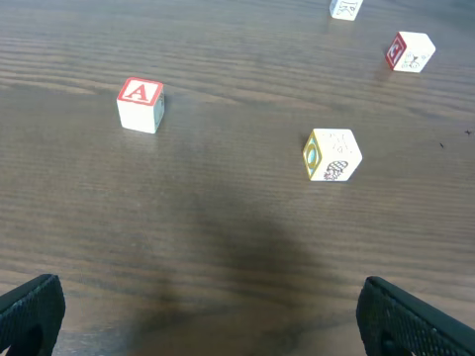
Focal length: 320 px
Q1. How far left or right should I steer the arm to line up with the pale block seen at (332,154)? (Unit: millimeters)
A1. About 89 millimeters right, I think.

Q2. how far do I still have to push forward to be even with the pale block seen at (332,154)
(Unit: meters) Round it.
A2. The pale block seen at (332,154): 0.14 meters.

